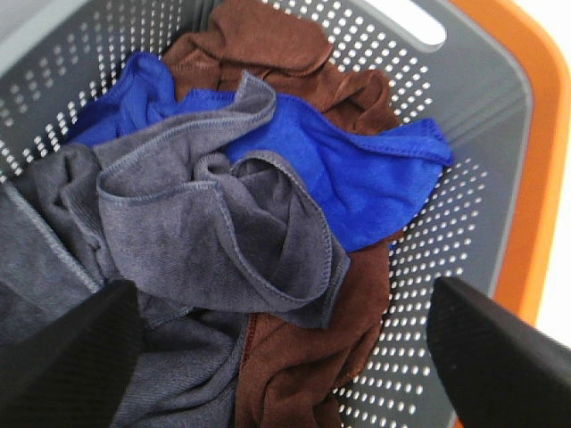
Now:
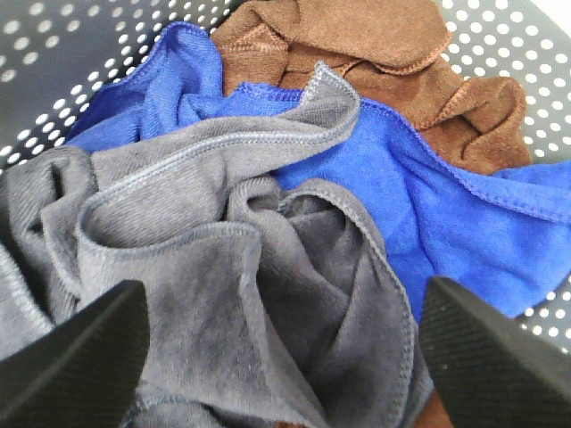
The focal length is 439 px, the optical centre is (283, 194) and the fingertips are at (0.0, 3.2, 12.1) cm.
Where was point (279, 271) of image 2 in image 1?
[237, 210]
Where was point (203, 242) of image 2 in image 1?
[182, 195]
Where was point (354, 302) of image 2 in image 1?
[291, 226]
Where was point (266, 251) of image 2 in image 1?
[226, 198]
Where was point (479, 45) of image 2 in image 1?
[352, 50]
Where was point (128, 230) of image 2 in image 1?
[129, 192]
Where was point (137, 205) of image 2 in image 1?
[132, 175]
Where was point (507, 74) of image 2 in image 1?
[373, 67]
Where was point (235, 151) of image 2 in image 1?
[194, 133]
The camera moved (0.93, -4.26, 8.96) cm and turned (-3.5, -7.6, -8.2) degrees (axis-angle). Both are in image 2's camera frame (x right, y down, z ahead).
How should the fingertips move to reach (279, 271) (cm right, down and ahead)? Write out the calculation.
Same point in image 1: (237, 210)
Lens distortion: small
Without the rotation = (237, 210) rotated by (3.5, 7.6, 8.2) degrees = (295, 181)
Parallax in y = 181 − 271 = -90 px
Pixels from centre = 181 − 194 = -13 px
Depth = (focal length × move down − pixels from centre × move ahead) ÷ parallax = (439 × (-4.26) − (-13) × 8.96) ÷ (-90) = (-1870.14 − (-116.48)) ÷ (-90) = -1753.66 ÷ (-90) = 19.5 cm
Right of the camera = (x − centre x) × depth ÷ focal length = (279 − 283) × 19.5 ÷ 439 = -0.2 cm
Down from the camera = (y − centre y) × depth ÷ focal length = (271 − 194) × 19.5 ÷ 439 = 3.4 cm
From the fingertips = (right, down, depth) − fingertips = (-0.2, 3.4, 19.5) − (0.0, 3.2, 12.1) = (-0.2, 0.2, 7.4) cm
Between the fingers? no
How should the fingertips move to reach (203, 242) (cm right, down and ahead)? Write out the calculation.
Same point in image 1: (182, 195)
Lens distortion: small
Without the rotation = (182, 195) rotated by (3.5, 7.6, 8.2) degrees = (244, 158)
Parallax in y = 158 − 242 = -84 px
Pixels from centre = 158 − 194 = -36 px
Depth = (focal length × move down − pixels from centre × move ahead) ÷ parallax = (439 × (-4.26) − (-36) × 8.96) ÷ (-84) = (-1870.14 − (-322.56)) ÷ (-84) = -1547.58 ÷ (-84) = 18.4 cm
Right of the camera = (x − centre x) × depth ÷ focal length = (203 − 283) × 18.4 ÷ 439 = -3.4 cm
Down from the camera = (y − centre y) × depth ÷ focal length = (242 − 194) × 18.4 ÷ 439 = 2.0 cm
From the fingertips = (right, down, depth) − fingertips = (-3.4, 2.0, 18.4) − (0.0, 3.2, 12.1) = (-3.4, -1.2, 6.3) cm
Between the fingers? no
